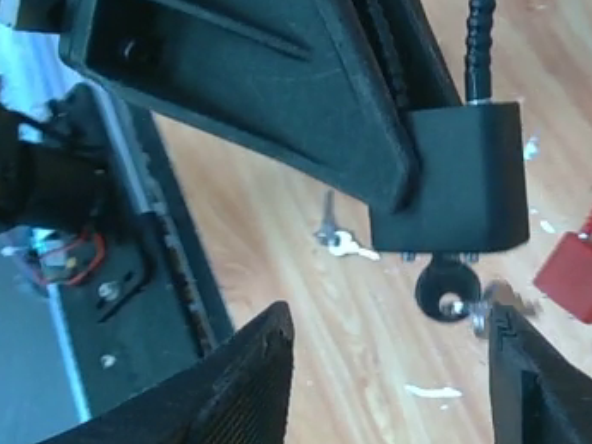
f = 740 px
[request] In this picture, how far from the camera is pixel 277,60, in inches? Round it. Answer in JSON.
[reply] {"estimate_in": 6}
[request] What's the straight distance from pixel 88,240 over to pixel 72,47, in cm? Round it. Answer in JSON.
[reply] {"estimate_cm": 44}
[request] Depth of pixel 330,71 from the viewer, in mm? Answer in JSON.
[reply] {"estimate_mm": 155}
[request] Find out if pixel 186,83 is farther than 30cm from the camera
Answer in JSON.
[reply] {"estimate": false}
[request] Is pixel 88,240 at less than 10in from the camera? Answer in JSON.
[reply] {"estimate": false}
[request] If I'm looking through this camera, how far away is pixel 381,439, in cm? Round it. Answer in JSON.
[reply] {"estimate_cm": 40}
